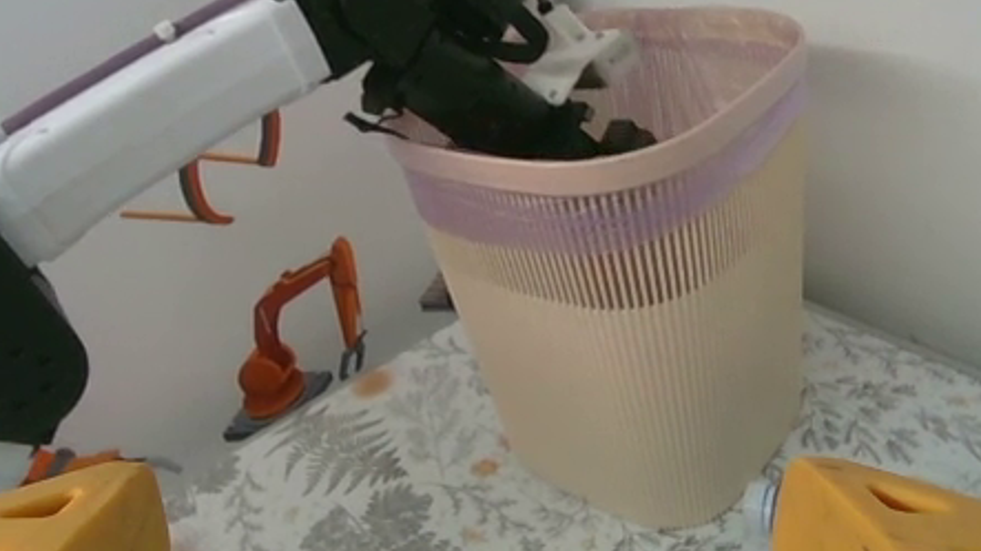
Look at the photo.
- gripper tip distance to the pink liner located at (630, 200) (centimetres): 39.0
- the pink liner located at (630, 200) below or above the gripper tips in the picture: above
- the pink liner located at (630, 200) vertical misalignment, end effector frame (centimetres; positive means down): 14.4
